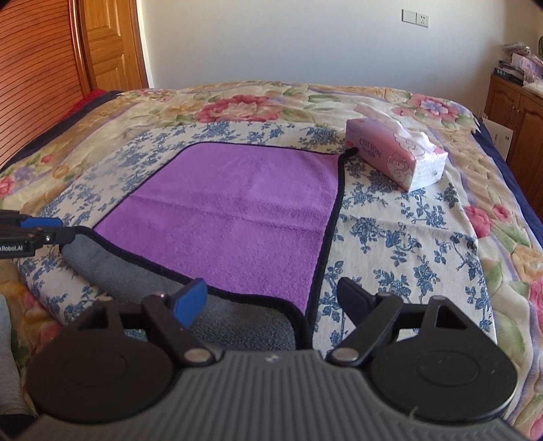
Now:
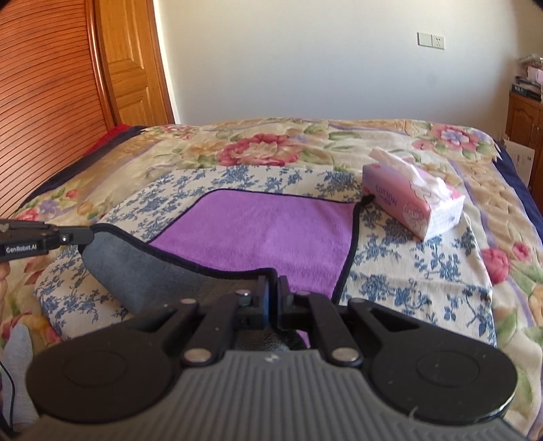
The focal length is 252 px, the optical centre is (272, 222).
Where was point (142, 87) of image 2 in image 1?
[118, 54]
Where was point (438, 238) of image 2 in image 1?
[422, 191]
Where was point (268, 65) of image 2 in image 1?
[247, 32]
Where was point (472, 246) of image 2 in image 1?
[456, 200]
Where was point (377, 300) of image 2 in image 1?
[368, 242]
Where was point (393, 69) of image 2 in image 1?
[374, 42]
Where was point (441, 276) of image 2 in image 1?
[428, 224]
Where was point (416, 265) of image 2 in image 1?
[403, 212]
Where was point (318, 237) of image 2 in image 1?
[305, 183]
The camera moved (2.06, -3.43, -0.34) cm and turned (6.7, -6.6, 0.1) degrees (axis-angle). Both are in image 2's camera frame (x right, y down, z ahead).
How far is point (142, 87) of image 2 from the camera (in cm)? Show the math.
Same point in image 1: (118, 54)
Lens distortion: too large to triangulate
Depth by eye ≈ 152.5 cm
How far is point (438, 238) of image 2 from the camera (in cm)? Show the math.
Same point in image 1: (422, 191)
Lens distortion: too large to triangulate
Depth by eye ≈ 30.6 cm
